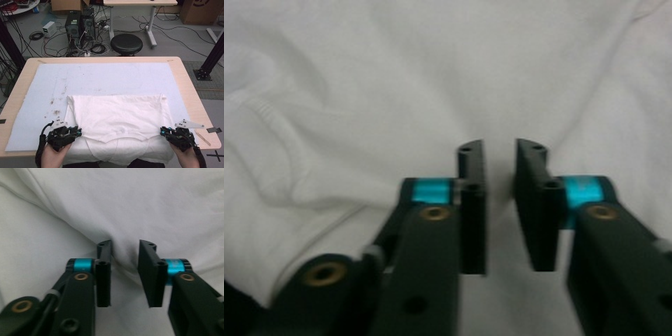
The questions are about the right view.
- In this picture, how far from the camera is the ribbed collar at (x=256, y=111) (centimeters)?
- about 17.1 centimeters
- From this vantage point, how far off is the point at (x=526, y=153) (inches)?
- about 3.8 inches
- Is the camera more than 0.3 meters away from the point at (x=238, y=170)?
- nope
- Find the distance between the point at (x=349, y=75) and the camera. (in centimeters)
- about 17.2 centimeters
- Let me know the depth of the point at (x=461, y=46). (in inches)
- about 6.5 inches
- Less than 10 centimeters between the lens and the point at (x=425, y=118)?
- nope
